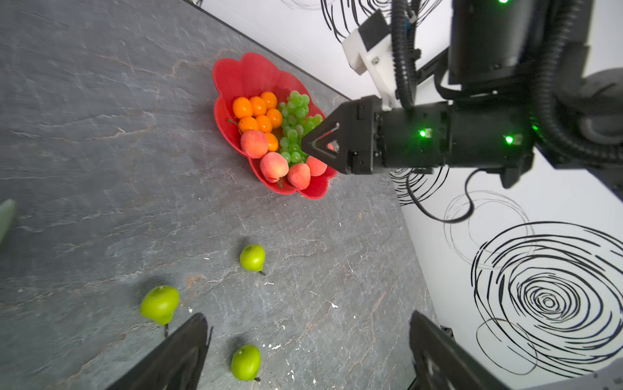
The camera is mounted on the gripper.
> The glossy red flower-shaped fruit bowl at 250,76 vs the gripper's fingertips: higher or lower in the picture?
higher
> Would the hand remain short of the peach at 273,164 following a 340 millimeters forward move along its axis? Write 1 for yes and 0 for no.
0
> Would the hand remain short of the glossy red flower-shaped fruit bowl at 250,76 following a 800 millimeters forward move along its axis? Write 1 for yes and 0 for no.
0
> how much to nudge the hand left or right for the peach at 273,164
5.0 centimeters left
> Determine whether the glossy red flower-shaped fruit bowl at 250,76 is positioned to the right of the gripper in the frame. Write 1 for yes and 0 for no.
0
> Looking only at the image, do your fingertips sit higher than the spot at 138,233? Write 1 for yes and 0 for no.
0
